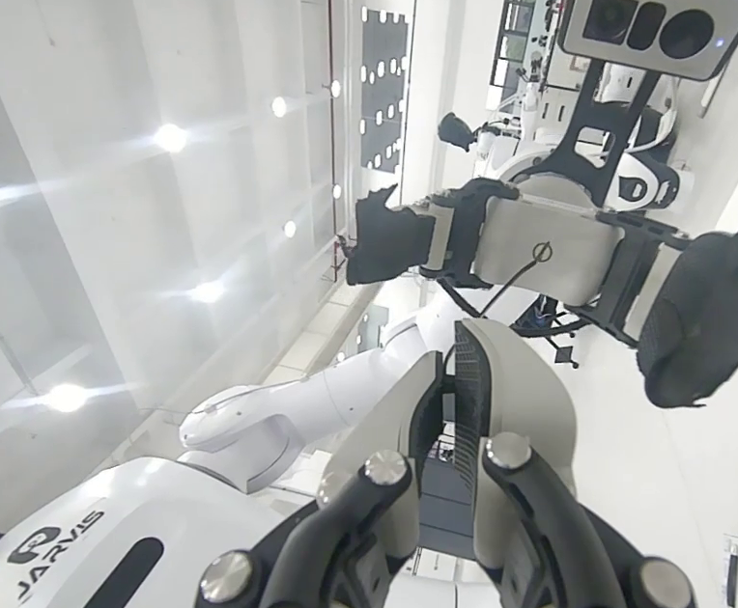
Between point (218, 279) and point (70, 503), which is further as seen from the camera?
point (218, 279)

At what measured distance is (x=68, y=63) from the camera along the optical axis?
4.627 meters

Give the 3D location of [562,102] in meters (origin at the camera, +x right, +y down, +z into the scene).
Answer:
(1.393, -1.416, 2.997)

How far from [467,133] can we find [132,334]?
14.077ft

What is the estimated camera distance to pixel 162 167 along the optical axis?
213.19 inches

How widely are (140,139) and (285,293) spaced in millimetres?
2891

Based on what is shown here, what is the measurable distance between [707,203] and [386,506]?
2453 millimetres

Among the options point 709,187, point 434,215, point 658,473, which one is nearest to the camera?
point 434,215

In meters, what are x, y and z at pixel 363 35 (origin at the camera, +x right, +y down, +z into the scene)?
(0.033, -4.344, 7.666)

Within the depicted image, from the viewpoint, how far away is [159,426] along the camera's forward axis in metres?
5.667

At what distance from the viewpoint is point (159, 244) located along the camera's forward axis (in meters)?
5.487

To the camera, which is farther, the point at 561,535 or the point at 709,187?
the point at 709,187

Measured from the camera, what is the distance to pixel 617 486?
204.8 centimetres

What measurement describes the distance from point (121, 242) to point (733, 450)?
5.507 metres

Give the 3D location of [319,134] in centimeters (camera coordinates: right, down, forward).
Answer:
(-70.1, -272.1, 762.7)

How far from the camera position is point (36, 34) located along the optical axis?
4.440 metres

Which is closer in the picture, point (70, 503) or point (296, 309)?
point (70, 503)

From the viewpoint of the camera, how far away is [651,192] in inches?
81.38

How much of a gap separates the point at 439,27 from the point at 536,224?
26.207 feet

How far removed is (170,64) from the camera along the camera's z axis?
529.2 centimetres

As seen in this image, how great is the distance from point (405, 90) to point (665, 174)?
20.733ft

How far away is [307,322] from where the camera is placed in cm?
784.7

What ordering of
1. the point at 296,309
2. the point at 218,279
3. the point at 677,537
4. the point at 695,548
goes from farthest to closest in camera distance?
the point at 296,309 → the point at 218,279 → the point at 677,537 → the point at 695,548
